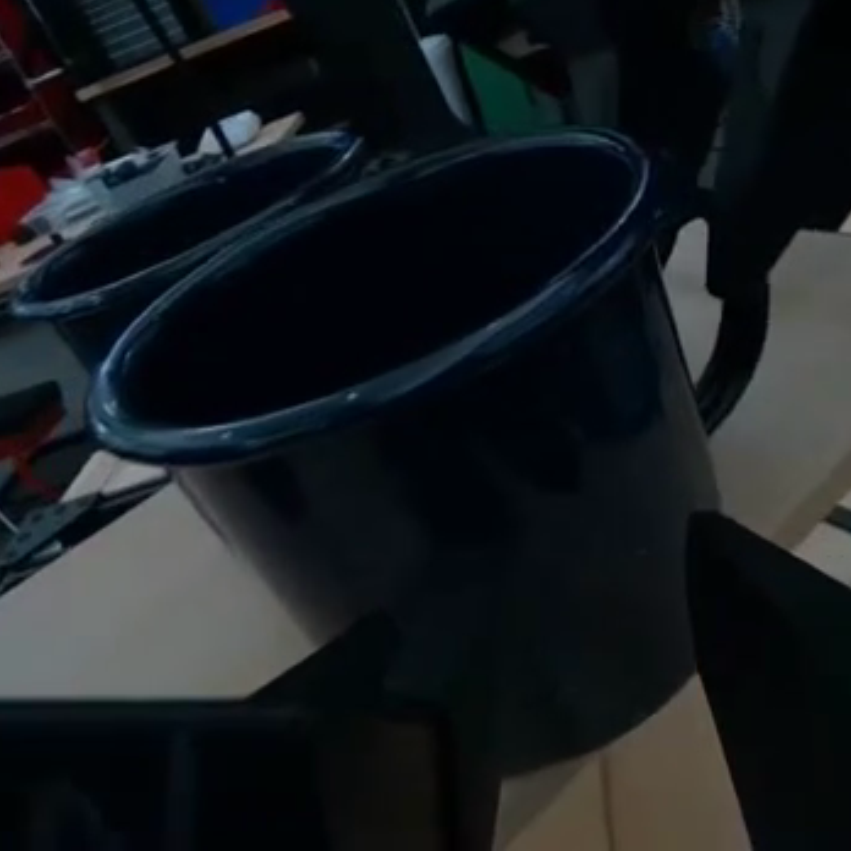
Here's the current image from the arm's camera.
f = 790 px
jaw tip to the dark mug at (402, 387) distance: 3.8 cm
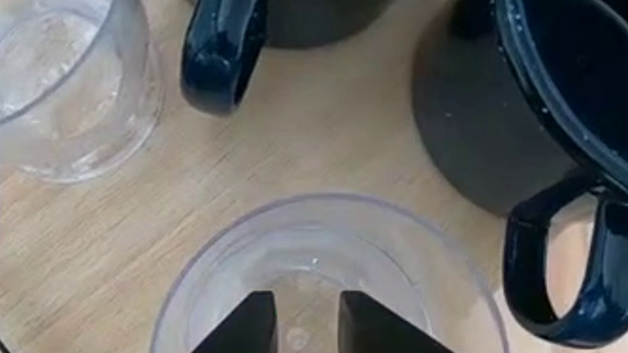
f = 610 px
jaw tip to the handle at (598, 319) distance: 7.6 cm
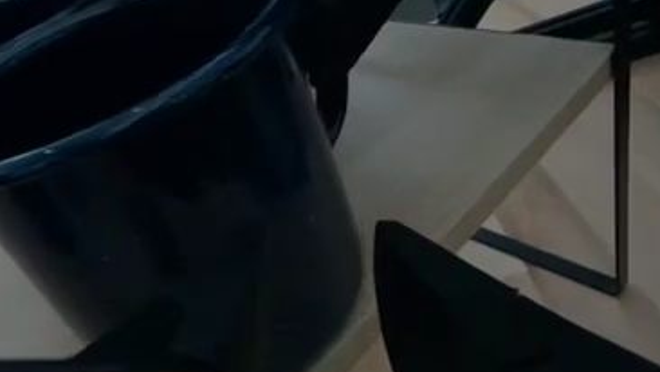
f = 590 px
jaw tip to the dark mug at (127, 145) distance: 4.3 cm
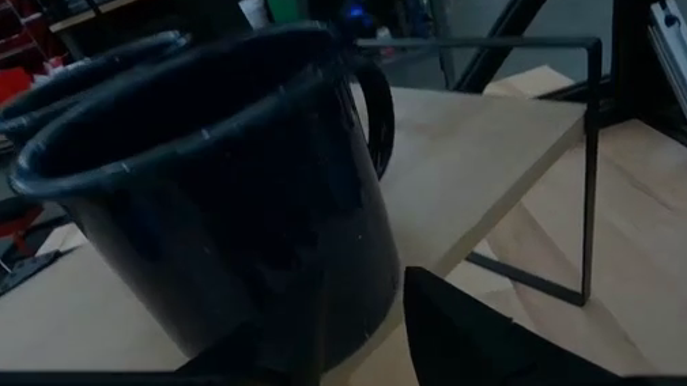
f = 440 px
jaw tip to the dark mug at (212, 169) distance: 4.8 cm
